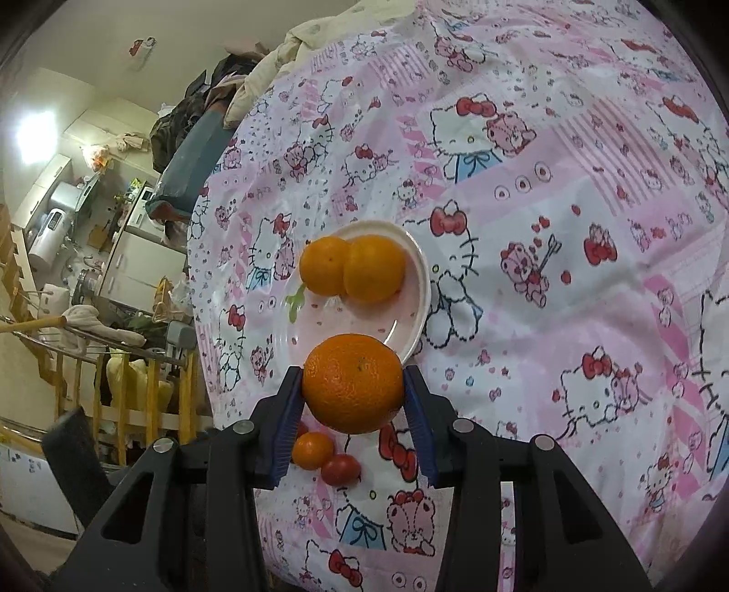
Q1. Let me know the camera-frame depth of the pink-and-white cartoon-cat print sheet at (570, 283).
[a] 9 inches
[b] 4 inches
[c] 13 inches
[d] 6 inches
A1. [d] 6 inches

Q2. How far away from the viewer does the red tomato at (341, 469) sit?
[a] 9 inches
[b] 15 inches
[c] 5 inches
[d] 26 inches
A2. [a] 9 inches

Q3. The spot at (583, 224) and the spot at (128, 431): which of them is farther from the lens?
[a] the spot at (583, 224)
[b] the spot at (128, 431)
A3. [b] the spot at (128, 431)

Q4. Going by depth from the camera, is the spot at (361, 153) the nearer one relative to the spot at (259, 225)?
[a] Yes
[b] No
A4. [a] Yes

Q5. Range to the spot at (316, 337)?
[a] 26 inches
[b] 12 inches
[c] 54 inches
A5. [b] 12 inches

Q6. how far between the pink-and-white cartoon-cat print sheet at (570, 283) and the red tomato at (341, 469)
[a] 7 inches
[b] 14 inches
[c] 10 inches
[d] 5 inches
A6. [c] 10 inches

